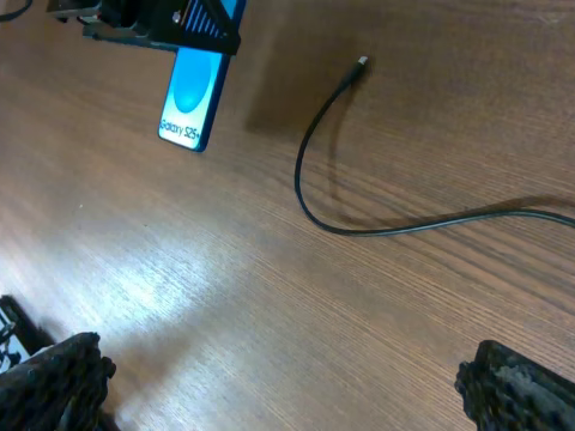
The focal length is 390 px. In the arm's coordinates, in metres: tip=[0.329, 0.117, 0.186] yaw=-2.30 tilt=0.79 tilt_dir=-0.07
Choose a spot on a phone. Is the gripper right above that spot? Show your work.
Phone: pixel (201, 66)
Going straight down, the gripper lands at: (445, 308)
Gap right in the image ~ -0.164 m
Gap up in the image ~ 0.190 m
Image right, in the arm's axes = (cos(yaw), sin(yaw)) = (cos(-2.30), sin(-2.30)) = (-0.666, -0.746)
Image up, in the arm's axes = (-sin(yaw), cos(yaw)) = (0.746, -0.666)
Move = gap right * image right + gap up * image up = -0.164 * (-0.666, -0.746) + 0.190 * (0.746, -0.666) = (0.251, -0.004) m
Goal = tip + move = (0.329, 0.117) + (0.251, -0.004) = (0.580, 0.113) m
Length of the move = sqrt(0.251**2 + (-0.004)**2) = 0.251 m
Lined up (within 0.02 m)? 0.251 >= 0.02, so no
